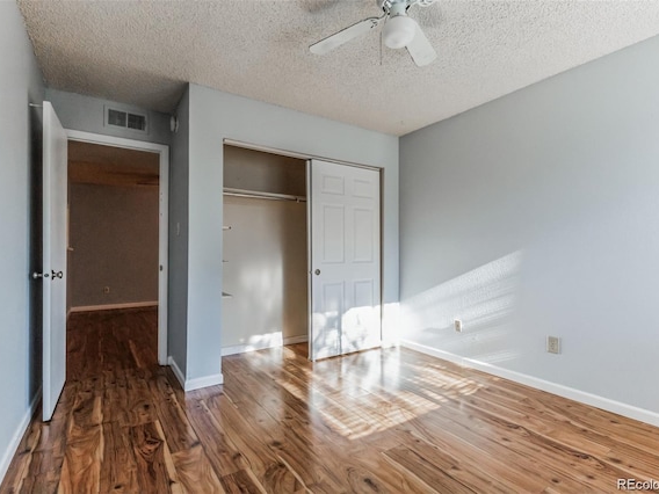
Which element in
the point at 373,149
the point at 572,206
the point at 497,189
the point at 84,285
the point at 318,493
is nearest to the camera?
the point at 318,493

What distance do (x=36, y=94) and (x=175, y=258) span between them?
158 cm

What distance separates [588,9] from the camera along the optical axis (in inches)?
81.0

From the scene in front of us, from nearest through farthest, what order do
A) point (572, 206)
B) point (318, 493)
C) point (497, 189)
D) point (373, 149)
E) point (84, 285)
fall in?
point (318, 493)
point (572, 206)
point (497, 189)
point (373, 149)
point (84, 285)

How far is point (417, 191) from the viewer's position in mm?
4056

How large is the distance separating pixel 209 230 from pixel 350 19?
73.5 inches

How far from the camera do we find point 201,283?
2.92 metres

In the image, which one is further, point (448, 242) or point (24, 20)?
point (448, 242)

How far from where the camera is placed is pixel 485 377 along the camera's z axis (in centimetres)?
318

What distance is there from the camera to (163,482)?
1.70 meters

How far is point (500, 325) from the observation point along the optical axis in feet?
10.5

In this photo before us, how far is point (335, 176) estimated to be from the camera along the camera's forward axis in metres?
3.82

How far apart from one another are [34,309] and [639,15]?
4310 millimetres

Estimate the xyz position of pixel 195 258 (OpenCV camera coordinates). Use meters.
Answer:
(-1.10, 0.09, 2.90)

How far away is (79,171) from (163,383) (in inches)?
165

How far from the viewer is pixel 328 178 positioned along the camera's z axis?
3.76 meters

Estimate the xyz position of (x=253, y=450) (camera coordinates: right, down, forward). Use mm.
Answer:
(-429, 1145, 1995)

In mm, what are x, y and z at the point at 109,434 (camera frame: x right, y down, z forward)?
(-1337, 1138, 2133)

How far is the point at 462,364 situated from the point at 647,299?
1585mm

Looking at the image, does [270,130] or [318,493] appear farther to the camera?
[270,130]

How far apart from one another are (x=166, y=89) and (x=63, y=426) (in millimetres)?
2628

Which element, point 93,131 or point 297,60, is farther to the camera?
point 93,131

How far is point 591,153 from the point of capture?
8.68ft
